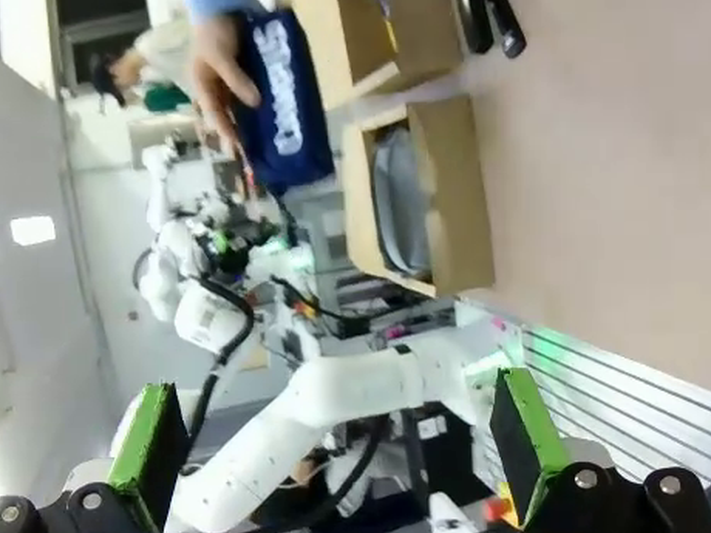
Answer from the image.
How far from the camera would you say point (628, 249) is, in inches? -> 18.3 inches
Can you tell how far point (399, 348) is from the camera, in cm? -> 98.3 centimetres
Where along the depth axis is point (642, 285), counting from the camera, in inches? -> 17.9 inches
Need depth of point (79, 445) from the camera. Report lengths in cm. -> 423.4 centimetres
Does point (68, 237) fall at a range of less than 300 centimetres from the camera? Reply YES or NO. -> NO
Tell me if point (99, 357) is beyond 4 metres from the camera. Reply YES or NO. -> YES
